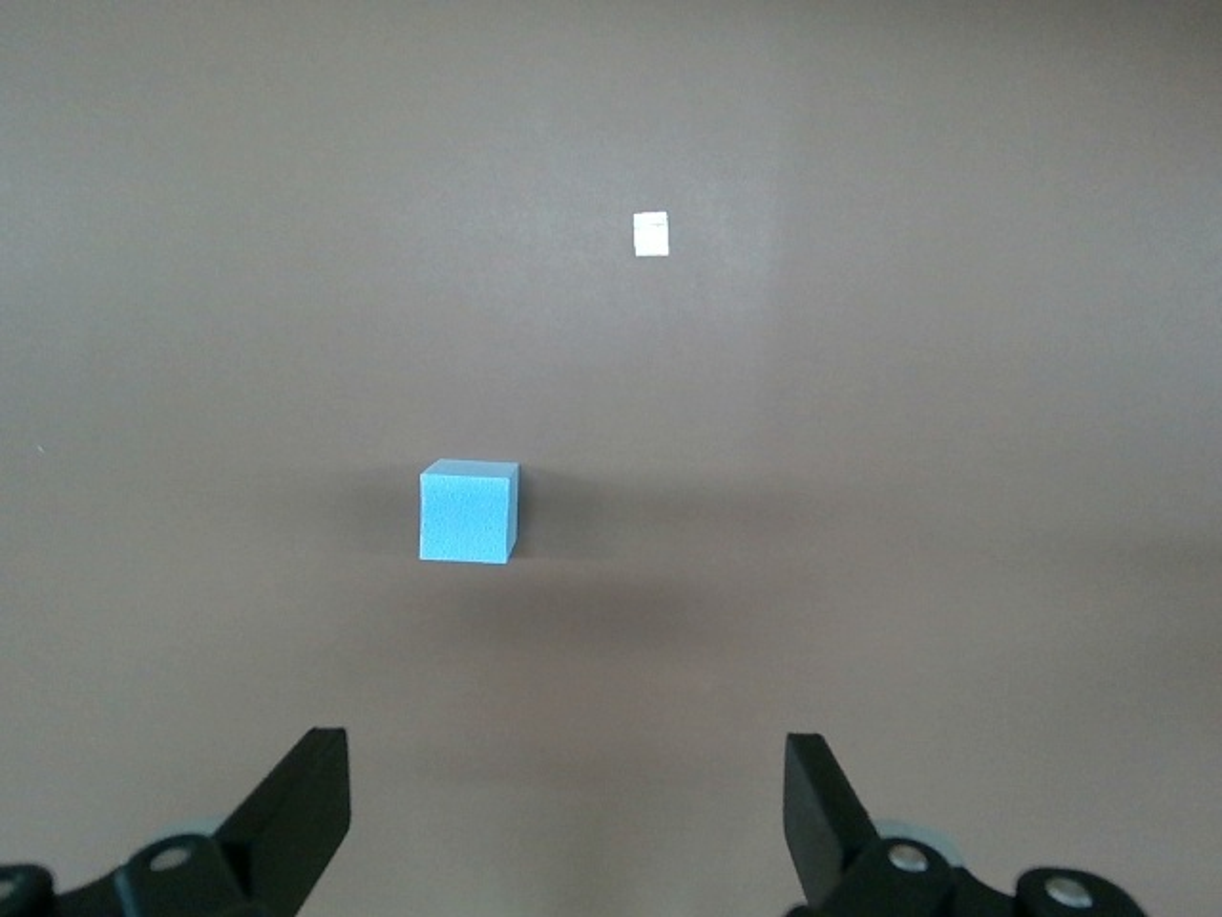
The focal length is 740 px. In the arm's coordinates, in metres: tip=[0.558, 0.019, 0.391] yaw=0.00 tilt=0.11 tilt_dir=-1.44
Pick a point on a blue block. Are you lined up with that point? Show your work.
Blue block: pixel (468, 497)
Going straight down, the gripper lands at: (595, 447)
Offset right in the image ~ -0.085 m
Offset up in the image ~ -0.022 m
Image right, in the arm's axes = (cos(yaw), sin(yaw)) = (cos(0.00), sin(0.00)) = (1.000, 0.000)
Image up, in the arm's axes = (-sin(yaw), cos(yaw)) = (0.000, 1.000)
Move = offset right * image right + offset up * image up = -0.085 * (1.000, 0.000) + (-0.022) * (0.000, 1.000) = (-0.085, -0.022) m
Goal = tip + move = (0.558, 0.019) + (-0.085, -0.022) = (0.473, -0.003) m
Length of the move = sqrt((-0.085)**2 + (-0.022)**2) = 0.088 m
Lined up (within 0.02 m)? 0.088 >= 0.02, so no
